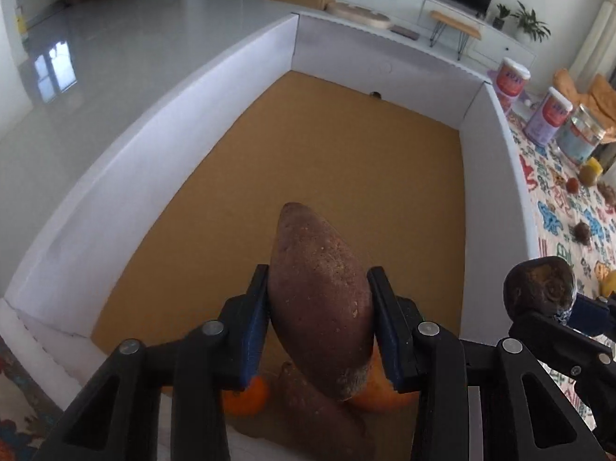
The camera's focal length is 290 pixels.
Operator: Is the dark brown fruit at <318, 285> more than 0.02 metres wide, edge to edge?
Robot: Yes.
